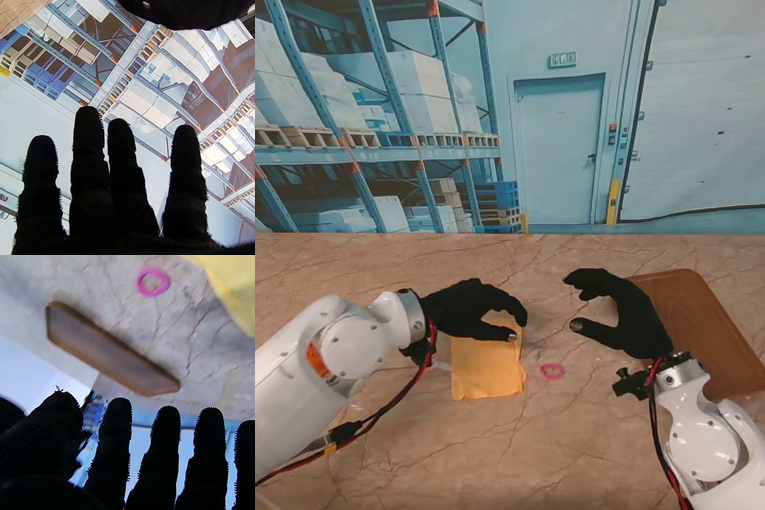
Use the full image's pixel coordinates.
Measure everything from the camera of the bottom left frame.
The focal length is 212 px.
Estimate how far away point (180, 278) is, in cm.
21.7
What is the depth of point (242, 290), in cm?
19.8
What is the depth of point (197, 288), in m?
0.219
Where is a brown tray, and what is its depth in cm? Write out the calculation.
Position in the image: (110, 350)
Edge pixels: (45, 314), (166, 393)
Size in pixels = sqrt((166 - 45)^2 + (393 - 314)^2) = 145 px
Real size: about 31.1 cm
Depth = focal length * real size / size in pixels = 212 * 31.1 / 145 = 45.5 cm
